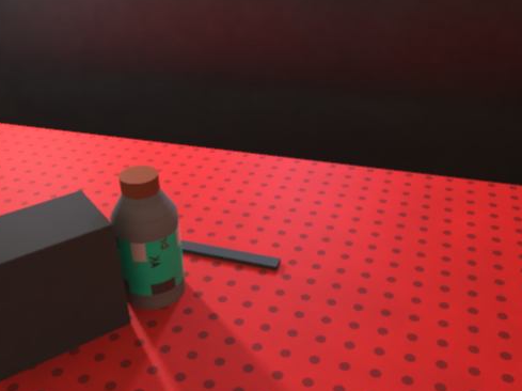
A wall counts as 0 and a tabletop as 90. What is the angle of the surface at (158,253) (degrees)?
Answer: 0 deg
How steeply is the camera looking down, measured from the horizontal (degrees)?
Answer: 30 deg
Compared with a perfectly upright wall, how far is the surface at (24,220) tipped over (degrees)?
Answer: 90 deg
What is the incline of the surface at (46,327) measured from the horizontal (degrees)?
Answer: 90 deg
